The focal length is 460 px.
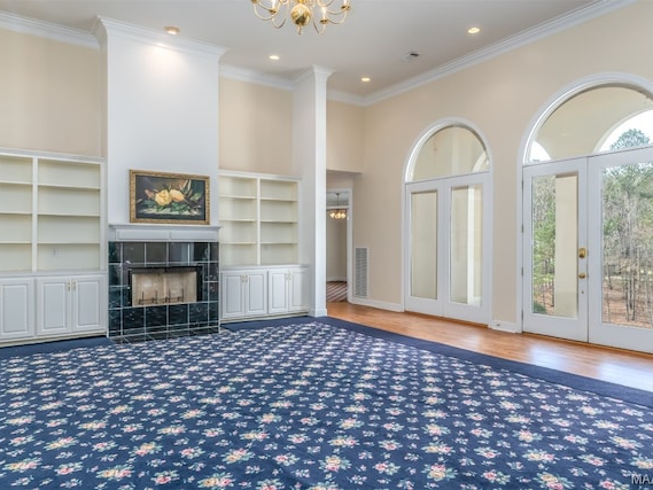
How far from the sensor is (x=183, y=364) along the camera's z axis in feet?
15.5

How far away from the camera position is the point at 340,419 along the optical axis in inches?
127

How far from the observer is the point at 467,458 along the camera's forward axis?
265cm

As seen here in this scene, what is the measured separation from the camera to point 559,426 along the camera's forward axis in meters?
3.12

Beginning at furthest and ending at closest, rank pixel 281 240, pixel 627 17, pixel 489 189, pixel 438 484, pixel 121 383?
pixel 281 240 → pixel 489 189 → pixel 627 17 → pixel 121 383 → pixel 438 484

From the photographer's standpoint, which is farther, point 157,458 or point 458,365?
point 458,365

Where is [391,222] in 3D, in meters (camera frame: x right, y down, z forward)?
(1.25, -0.44, 8.70)

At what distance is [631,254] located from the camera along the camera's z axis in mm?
5283

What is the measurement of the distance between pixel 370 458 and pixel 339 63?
6401 mm

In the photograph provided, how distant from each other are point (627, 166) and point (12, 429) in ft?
21.1

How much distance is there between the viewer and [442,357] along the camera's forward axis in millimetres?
5028

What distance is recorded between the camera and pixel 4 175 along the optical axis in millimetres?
5938

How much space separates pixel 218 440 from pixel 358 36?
560cm

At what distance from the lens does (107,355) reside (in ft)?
16.8

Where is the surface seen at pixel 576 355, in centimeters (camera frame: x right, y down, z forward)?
(283, 125, 513)

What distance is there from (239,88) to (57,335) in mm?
4743

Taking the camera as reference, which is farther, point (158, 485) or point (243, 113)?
point (243, 113)

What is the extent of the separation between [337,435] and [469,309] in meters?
4.82

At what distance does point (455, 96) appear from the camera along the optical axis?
7.44 meters

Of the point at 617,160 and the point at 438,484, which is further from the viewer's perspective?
the point at 617,160

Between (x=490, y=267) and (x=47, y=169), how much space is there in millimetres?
6344

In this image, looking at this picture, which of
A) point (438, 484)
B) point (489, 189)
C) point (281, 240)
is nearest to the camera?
point (438, 484)

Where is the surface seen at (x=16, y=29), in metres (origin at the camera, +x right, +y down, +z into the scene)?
(-4.06, -2.83, 6.11)
